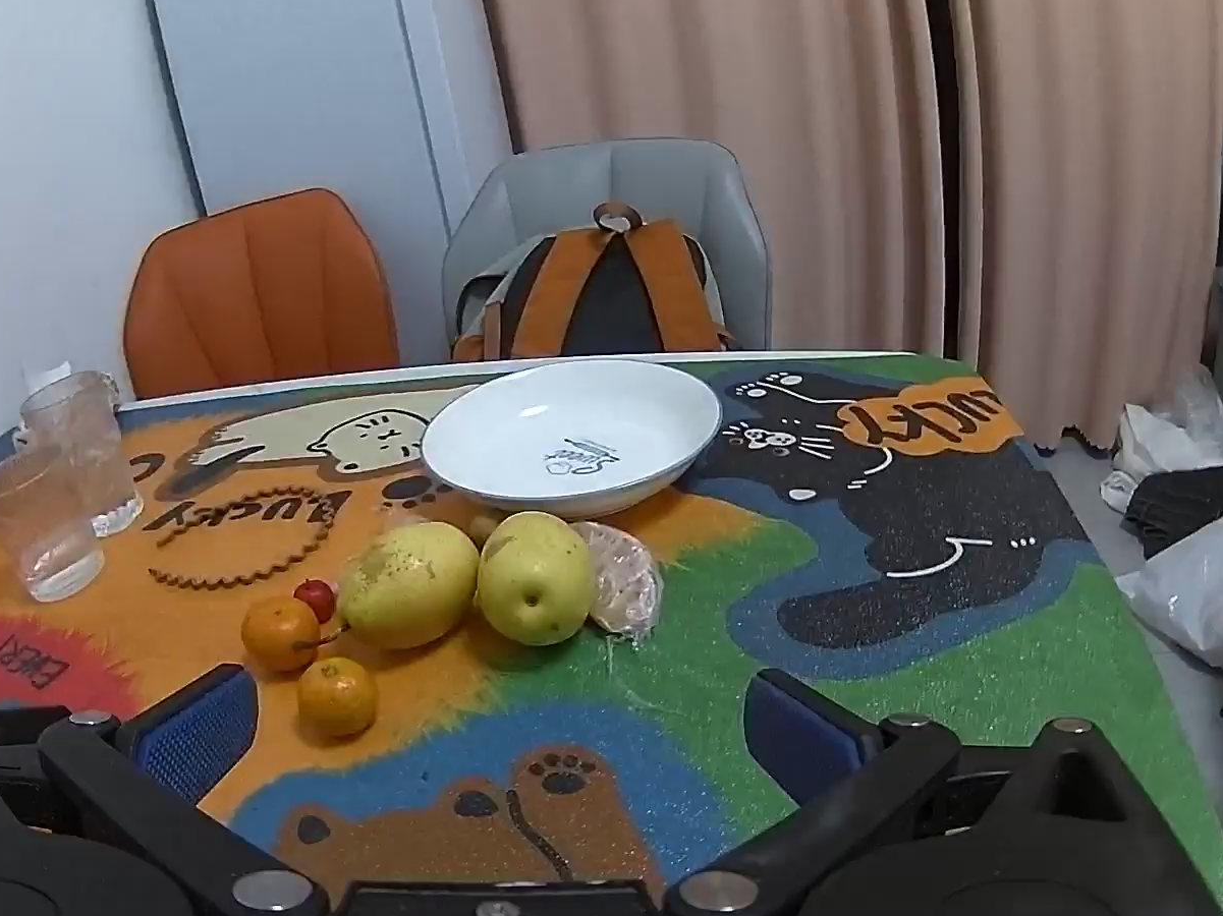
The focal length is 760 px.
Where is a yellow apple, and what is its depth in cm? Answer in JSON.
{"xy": [535, 582], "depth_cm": 35.5}
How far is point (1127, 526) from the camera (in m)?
1.329
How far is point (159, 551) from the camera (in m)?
0.544
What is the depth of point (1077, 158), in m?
1.232
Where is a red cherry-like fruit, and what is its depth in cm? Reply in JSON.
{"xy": [314, 591], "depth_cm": 43.1}
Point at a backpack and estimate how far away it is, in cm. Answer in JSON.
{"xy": [625, 284], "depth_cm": 93.2}
